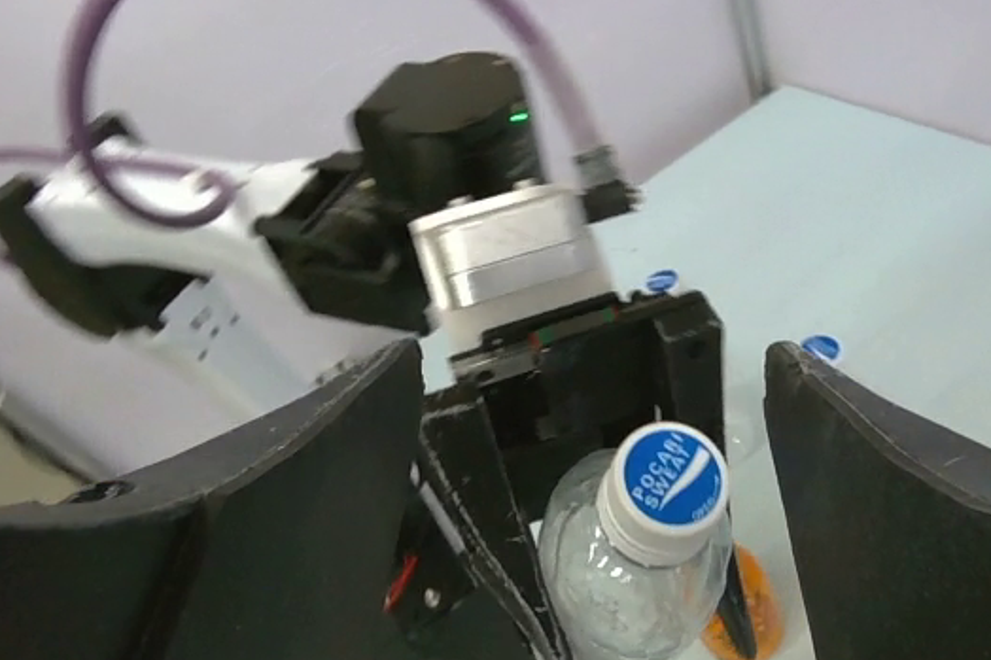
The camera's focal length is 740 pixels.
Suppose one were moved onto the camera's line of sight to the other, both keeping their distances. Which of the orange bottle located at (770, 613) or the cap located at (666, 486) would do the blocking? Format: JSON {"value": "the cap"}
If the cap located at (666, 486) were slid straight up to the top edge of the photo, would it still be in the right half? Format: JSON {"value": "yes"}
